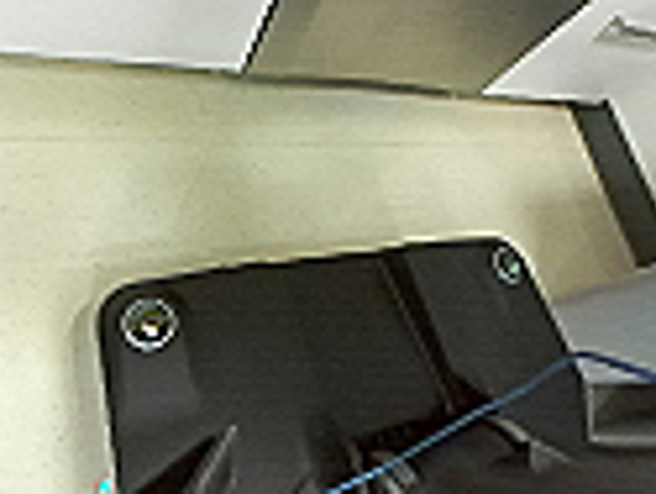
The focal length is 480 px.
What's the straight distance from the surface at (175, 165) over to the surface at (202, 34)?
Answer: 23.7 cm
Which is nearer in depth, the surface at (175, 323) or the surface at (369, 155)?
Answer: The surface at (175, 323)
What's the distance to the surface at (600, 55) from the camera position?
Answer: 116.7 cm
How far into the scene is the surface at (76, 149), counting from the camera?
Answer: 80.9 cm
